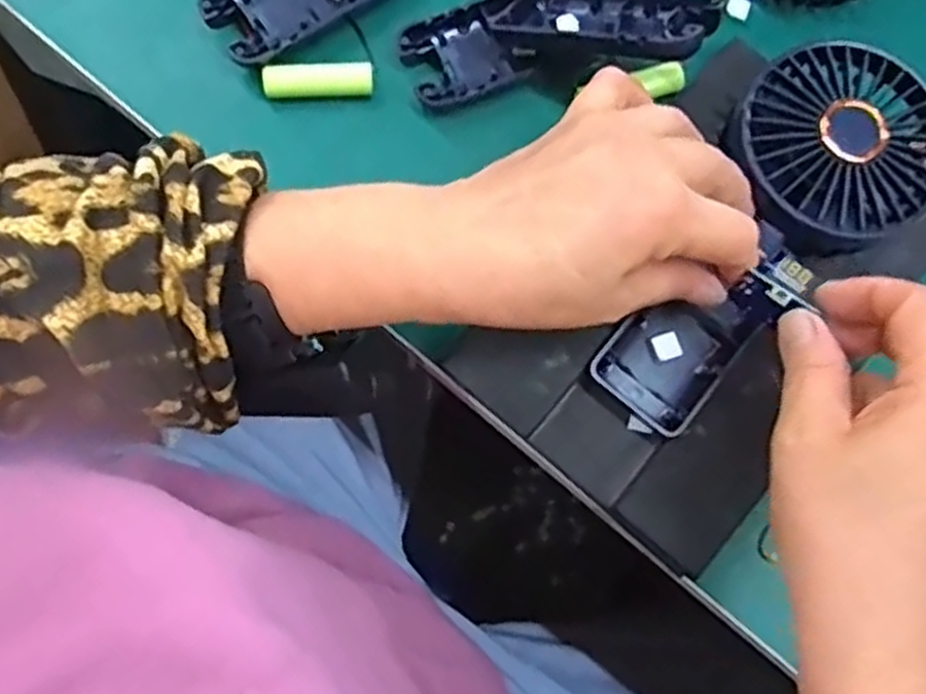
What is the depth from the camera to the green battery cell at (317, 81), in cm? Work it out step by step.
Opposite edges: (260, 83), (374, 79)
Real span across the view: about 5.2 cm
Span in pixels = sqrt((374 - 260)^2 + (83 - 79)^2) = 114 px
Focal length: about 800 px
Depth = focal length * real span / span in pixels = 800 * 5.2 / 114 = 36.5 cm
